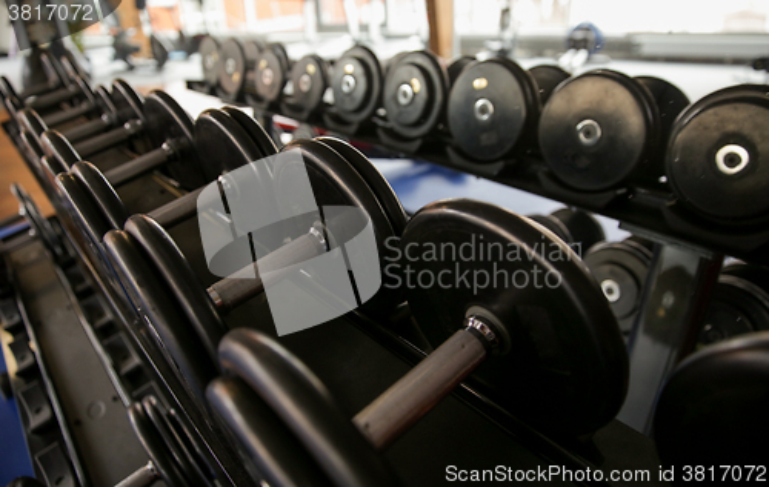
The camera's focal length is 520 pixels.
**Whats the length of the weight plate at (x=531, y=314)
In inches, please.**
9.4 inches

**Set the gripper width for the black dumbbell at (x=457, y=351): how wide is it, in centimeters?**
19.4 centimeters

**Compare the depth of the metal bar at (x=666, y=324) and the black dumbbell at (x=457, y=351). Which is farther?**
the metal bar

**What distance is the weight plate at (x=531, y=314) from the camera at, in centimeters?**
44.7 centimeters

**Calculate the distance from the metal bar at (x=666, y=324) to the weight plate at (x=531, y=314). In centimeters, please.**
53.2 centimeters

